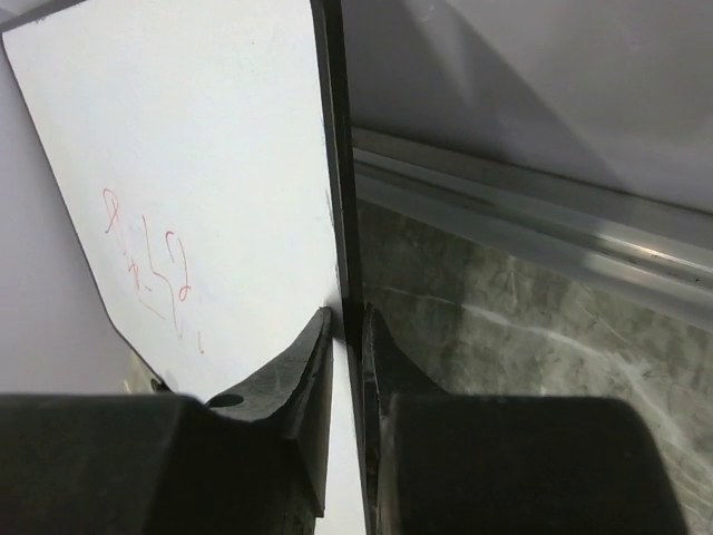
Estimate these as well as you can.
Q1. Need depth of the point at <50, 252> from the camera. Report lengths in m.
A1. 0.446 meters

Q2. Of the point at <384, 36> and the point at <242, 155>, which lies nearer to the camera?
A2. The point at <242, 155>

Q3. What's the distance to the point at <546, 48> from the camera position? Report lengths in m.
A3. 0.234 meters

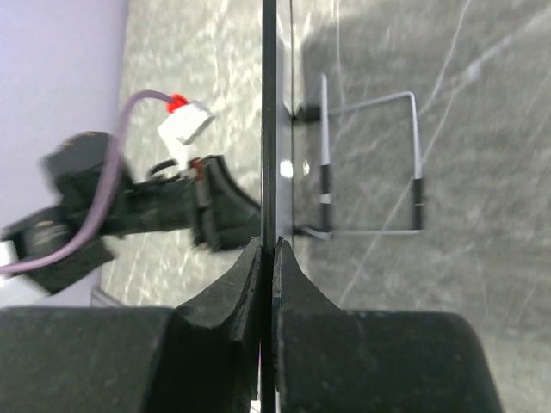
Q4. Need depth of the point at <505, 232> from the camera. Report lengths in m.
A4. 0.303 meters

Q5. Of the point at <394, 282> and the point at <492, 134>, which lies nearer to the camera?
A5. The point at <492, 134>

Q6. What's the distance to the point at <489, 224> from the camera position? Report lengths in m.
A6. 0.311 meters

